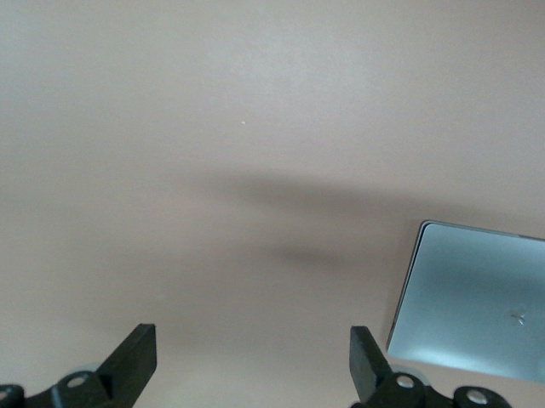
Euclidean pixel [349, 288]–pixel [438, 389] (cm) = 22
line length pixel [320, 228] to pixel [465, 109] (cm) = 23
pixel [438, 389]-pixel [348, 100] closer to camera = pixel [348, 100]
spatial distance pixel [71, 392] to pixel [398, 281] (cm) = 42
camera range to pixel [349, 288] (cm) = 46
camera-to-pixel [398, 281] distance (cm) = 45
